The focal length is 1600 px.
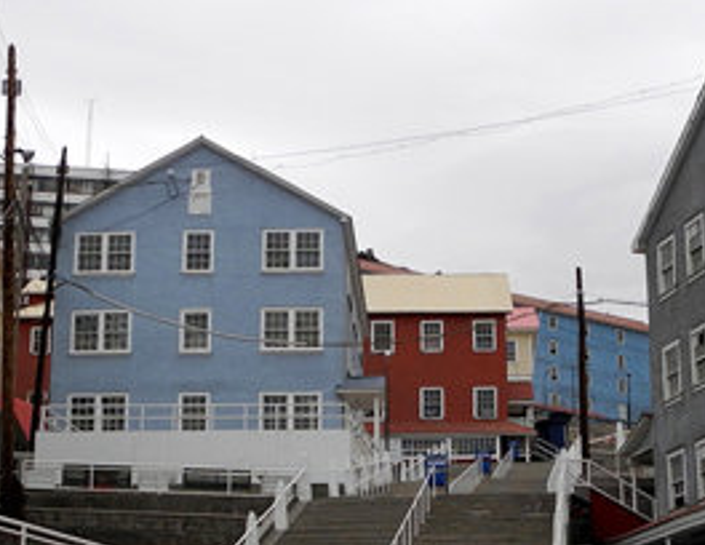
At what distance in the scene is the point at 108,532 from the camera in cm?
3371

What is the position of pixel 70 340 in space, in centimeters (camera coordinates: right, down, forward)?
(-816, 197, 4577)

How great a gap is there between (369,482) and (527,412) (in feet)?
134

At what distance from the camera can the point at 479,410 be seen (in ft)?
208

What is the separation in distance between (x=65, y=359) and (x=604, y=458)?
21.0 m

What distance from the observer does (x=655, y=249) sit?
4008 cm

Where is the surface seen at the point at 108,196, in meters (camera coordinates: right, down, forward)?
(-7.25, -2.26, 47.05)

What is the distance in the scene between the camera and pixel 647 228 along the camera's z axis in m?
40.3

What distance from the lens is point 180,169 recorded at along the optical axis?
4734cm

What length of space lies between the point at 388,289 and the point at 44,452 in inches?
1004

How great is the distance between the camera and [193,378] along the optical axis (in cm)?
4509

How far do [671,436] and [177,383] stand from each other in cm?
1427

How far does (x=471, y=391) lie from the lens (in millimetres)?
63516

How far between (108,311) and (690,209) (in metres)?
17.2

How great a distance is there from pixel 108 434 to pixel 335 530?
497 inches

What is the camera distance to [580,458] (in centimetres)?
3852

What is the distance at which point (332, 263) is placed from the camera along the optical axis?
1815 inches

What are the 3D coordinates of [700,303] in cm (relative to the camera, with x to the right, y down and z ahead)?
(787, 71, 3697)
